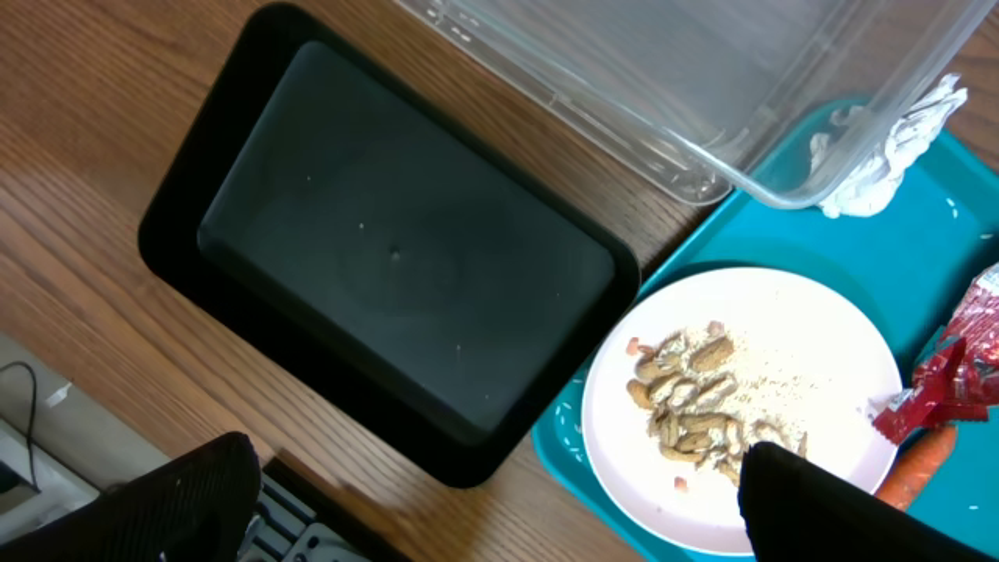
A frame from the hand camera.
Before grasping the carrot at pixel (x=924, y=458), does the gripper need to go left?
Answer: No.
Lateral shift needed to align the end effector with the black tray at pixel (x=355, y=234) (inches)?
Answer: Left: 3.8 inches.
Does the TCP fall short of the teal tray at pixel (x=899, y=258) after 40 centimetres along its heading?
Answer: No.
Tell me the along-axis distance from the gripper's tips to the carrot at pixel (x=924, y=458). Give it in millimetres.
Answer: 155 millimetres.
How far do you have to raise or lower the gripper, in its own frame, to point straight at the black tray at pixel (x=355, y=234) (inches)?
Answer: Down: 1.9 inches.
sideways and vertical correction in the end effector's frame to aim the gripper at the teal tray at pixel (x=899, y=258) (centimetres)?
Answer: Right: 23.9 centimetres and down: 4.7 centimetres.
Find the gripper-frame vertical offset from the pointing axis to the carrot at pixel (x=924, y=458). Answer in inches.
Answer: Down: 6.1 inches.
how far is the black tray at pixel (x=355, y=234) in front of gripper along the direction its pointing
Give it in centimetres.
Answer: 24.5 centimetres.
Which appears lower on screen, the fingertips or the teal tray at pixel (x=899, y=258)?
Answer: The fingertips.
